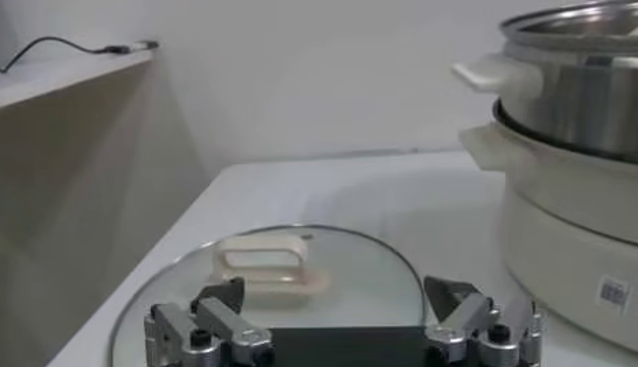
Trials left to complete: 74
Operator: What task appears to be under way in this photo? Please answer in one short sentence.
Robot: The gripper appears to be handling the glass lid of a cooking pot.
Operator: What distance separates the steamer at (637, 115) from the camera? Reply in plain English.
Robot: The steamer at (637, 115) sits about 258 mm away.
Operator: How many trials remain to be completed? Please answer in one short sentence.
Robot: There are 74 trials left to complete.
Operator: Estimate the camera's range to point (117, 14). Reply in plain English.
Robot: 726 mm.
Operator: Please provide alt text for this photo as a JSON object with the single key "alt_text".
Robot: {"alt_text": "A robotic gripper in front of a round glass lid on a white table, with a stacked cream and metal pot to the right."}
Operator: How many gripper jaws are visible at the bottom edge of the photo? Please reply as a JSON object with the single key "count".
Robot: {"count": 2}
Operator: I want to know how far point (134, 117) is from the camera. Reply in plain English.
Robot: It's 790 mm away.
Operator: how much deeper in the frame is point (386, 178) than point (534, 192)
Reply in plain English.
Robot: Point (386, 178) is 318 mm farther back.
